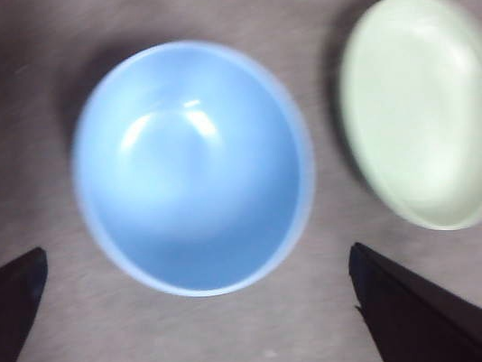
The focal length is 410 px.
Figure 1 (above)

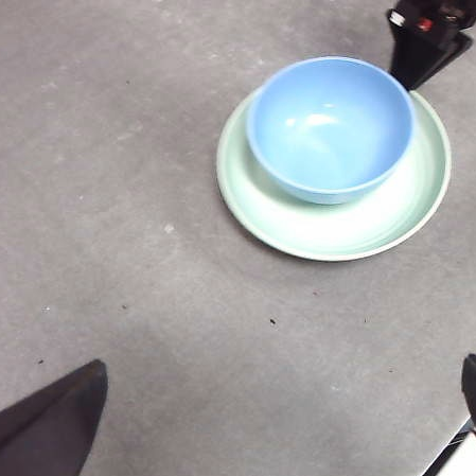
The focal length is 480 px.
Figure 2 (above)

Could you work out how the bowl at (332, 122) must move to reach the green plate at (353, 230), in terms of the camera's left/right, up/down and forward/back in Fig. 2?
right by 13 millimetres, then down by 112 millimetres, then back by 58 millimetres
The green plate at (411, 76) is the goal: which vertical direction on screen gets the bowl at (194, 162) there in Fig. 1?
up
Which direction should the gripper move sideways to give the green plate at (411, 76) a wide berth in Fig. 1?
left
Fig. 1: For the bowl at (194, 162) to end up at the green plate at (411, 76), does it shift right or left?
right
